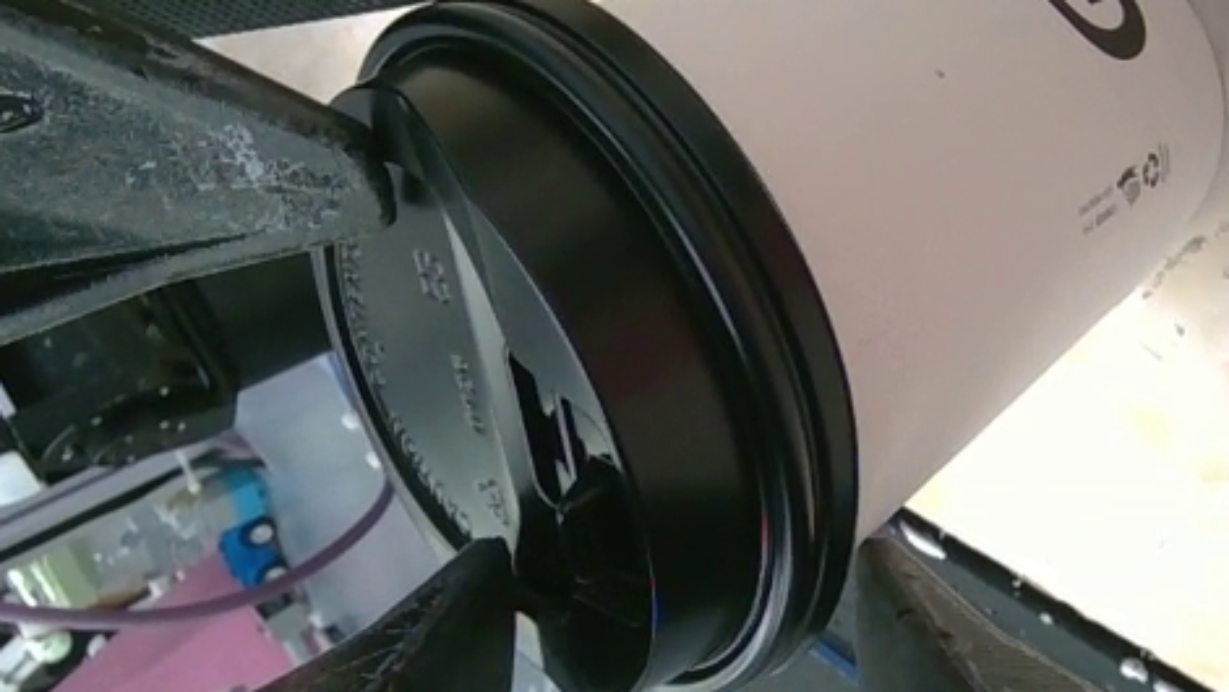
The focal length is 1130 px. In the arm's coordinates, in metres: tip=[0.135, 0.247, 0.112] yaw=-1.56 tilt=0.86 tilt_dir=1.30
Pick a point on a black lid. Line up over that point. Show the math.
Black lid: pixel (583, 335)
Going straight down, the gripper lands at: (1122, 281)
Gap right in the picture ≈ 0.008 m (as if seen from straight overhead; perspective puts the point's pixel left of the landing spot)
Gap up in the picture ≈ 0.047 m (as if seen from straight overhead; perspective puts the point's pixel below the landing spot)
Picture right, in the arm's axes = (cos(yaw), sin(yaw)) = (cos(-1.56), sin(-1.56)) = (0.011, -1.000)
Picture up, in the arm's axes = (-sin(yaw), cos(yaw)) = (1.000, 0.011)
Move = gap right × picture right + gap up × picture up = 0.008 × (0.011, -1.000) + 0.047 × (1.000, 0.011) = (0.047, -0.007) m
Goal = tip + move = (0.135, 0.247) + (0.047, -0.007) = (0.182, 0.240) m
Distance to move = √(0.047² + (-0.007)²) = 0.048 m
Already lined up (within 0.02 m)? 0.048 ≥ 0.02, so no
